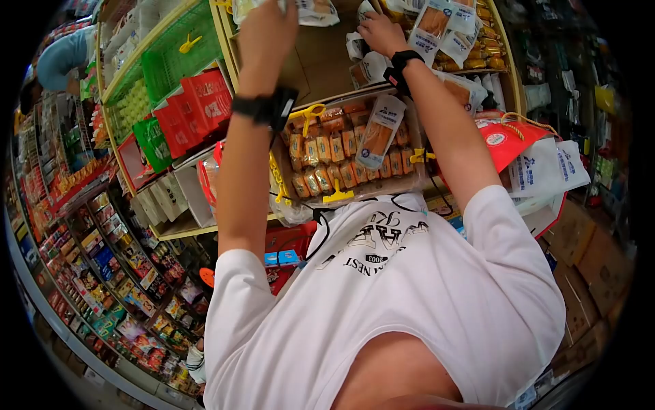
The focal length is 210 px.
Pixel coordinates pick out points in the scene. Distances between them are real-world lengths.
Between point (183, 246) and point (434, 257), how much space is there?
2.302 meters

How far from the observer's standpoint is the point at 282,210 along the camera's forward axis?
1.922ft

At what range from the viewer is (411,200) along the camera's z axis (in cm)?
51.8

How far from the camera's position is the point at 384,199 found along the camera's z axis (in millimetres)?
535

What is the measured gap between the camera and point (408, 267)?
0.701 ft

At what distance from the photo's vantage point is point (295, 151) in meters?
0.605

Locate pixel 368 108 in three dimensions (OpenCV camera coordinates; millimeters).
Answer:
(133, -252, 588)

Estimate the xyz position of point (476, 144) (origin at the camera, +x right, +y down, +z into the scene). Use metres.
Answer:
(0.203, -0.064, 0.220)

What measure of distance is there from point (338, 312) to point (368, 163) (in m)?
0.438

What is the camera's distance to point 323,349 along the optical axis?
0.157 metres

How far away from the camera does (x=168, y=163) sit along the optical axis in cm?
60.4

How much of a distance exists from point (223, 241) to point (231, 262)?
48 mm

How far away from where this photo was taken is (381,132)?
536 mm

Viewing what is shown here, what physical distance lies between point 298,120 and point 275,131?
0.358m

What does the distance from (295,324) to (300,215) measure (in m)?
0.420

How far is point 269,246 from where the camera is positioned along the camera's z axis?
4.899 feet

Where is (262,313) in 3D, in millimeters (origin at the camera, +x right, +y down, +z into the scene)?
(-74, 145, 213)
